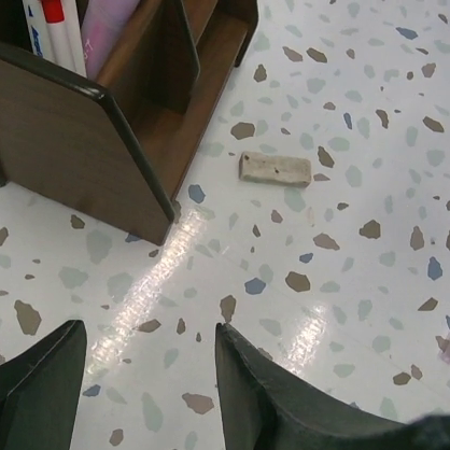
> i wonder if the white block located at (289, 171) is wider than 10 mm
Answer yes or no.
Yes
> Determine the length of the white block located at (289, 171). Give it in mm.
About 55 mm
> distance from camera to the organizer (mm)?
About 204 mm
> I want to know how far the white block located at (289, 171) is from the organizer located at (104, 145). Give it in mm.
About 168 mm
